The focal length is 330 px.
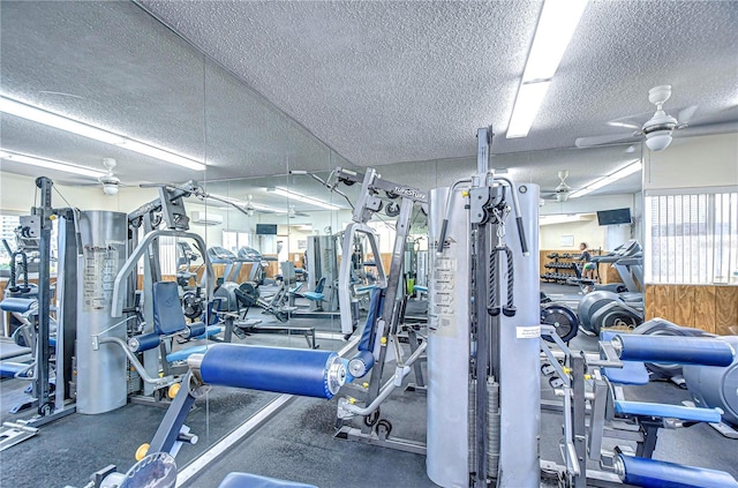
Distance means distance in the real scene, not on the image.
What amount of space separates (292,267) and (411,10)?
3.89m

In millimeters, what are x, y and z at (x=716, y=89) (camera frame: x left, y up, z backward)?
(-3118, 1386, -2971)

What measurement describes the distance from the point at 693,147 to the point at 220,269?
218 inches

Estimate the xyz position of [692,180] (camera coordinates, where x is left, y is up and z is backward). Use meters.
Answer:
(-3.95, 0.77, -4.04)

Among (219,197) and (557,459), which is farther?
(219,197)

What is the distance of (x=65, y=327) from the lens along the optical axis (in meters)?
2.78

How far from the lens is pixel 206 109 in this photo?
2.67 metres

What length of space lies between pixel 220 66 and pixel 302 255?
337cm

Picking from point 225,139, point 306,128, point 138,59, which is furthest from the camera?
point 306,128

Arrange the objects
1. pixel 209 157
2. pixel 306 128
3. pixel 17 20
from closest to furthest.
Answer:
pixel 17 20
pixel 209 157
pixel 306 128

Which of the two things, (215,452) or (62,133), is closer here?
(62,133)

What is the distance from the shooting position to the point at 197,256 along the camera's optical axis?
258 cm

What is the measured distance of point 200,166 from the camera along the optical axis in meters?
2.43

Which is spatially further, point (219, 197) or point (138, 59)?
point (219, 197)

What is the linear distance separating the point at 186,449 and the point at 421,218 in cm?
305

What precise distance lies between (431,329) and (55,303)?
301cm

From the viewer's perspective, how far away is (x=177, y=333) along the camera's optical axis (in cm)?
288

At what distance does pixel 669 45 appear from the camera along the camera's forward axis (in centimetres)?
233

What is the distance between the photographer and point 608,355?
1681mm

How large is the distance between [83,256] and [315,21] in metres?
2.54

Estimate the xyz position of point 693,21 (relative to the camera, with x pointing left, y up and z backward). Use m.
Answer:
(-2.04, 1.40, -2.08)

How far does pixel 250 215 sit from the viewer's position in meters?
3.23

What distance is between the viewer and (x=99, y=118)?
2.01 metres
